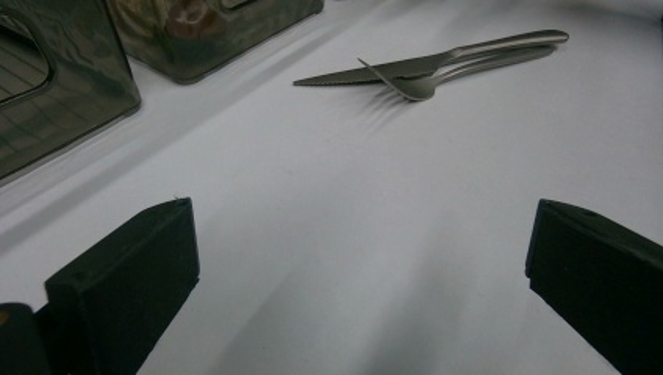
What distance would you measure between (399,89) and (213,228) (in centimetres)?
13.6

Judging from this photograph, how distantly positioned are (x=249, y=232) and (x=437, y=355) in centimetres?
8.6

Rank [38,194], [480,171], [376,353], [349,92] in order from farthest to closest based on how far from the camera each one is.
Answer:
[349,92]
[480,171]
[38,194]
[376,353]

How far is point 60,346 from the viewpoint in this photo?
5.3 centimetres

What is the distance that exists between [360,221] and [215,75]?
0.433 feet

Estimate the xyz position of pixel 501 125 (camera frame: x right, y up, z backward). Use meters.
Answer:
(0.103, 0.038, -0.206)

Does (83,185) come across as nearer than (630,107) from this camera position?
Yes

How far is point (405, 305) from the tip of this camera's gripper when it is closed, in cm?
4.5

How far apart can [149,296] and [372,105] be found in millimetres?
167

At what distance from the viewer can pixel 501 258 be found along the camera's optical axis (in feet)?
0.48

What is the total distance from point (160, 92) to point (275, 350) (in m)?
0.16

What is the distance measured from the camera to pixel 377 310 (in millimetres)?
128

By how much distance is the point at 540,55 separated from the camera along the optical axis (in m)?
0.26

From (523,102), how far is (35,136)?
27.0cm

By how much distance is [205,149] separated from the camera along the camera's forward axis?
0.559 feet

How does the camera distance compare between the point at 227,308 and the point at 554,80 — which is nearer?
the point at 227,308

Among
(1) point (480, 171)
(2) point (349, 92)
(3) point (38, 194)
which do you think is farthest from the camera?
(2) point (349, 92)

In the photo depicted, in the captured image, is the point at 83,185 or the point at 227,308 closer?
the point at 227,308

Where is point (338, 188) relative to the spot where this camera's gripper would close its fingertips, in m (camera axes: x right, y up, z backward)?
(-0.006, 0.007, -0.050)

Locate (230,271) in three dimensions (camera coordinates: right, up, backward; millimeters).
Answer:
(-39, -32, -132)

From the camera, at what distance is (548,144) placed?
20.0cm

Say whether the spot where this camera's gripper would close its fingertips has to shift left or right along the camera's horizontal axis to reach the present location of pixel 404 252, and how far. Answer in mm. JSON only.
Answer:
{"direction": "right", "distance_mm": 21}

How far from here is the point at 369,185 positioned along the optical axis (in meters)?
0.17

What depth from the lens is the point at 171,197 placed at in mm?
150

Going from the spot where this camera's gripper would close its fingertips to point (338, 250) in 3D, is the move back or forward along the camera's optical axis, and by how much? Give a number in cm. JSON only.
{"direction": "forward", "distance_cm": 2.8}

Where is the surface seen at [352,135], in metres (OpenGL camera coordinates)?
(0.011, 0.029, -0.188)

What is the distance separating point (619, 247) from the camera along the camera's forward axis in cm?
6.2
